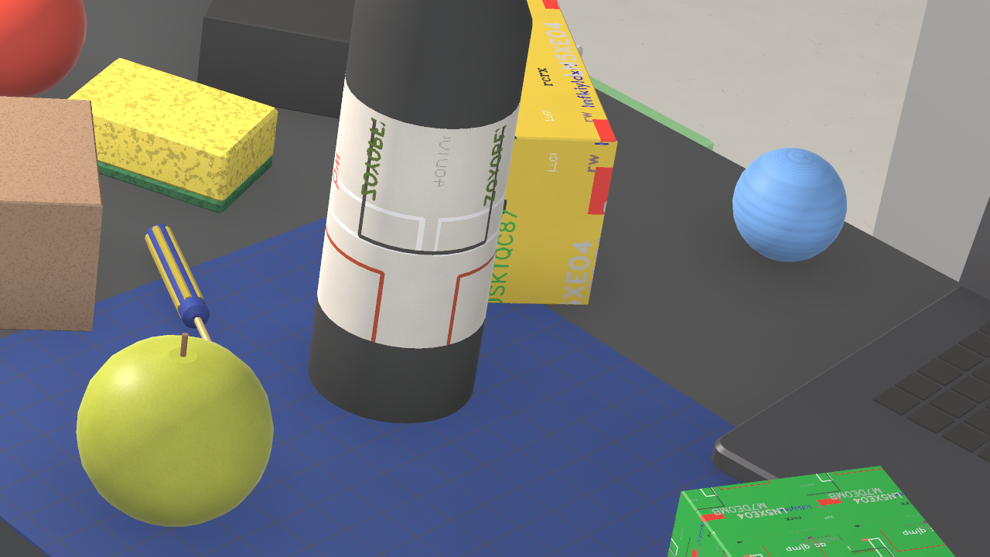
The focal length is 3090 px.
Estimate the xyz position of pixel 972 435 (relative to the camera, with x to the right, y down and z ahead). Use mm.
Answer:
(217, 71, 1408)

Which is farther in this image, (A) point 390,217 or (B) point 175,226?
(B) point 175,226

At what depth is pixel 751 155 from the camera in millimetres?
3603

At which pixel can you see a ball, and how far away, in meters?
(790,204), 1.512 meters

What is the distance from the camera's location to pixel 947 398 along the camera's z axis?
56.38 inches

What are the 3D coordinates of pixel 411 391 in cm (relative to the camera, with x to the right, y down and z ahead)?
(-3.7, 5.0, 136.7)

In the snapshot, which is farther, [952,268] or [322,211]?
[952,268]

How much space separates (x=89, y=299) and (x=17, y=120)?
0.310ft

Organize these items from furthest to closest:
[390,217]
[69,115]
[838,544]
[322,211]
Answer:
[322,211] > [69,115] > [390,217] > [838,544]

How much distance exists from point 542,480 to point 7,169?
27.7 centimetres

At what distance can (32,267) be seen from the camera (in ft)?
4.525

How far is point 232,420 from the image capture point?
1.250m

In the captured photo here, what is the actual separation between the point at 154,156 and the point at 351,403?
20.6 centimetres

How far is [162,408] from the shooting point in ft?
4.074

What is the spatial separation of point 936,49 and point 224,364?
178.0 centimetres

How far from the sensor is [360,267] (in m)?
1.340

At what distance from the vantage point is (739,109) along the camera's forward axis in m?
3.699

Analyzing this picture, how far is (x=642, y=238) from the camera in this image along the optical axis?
5.079 feet
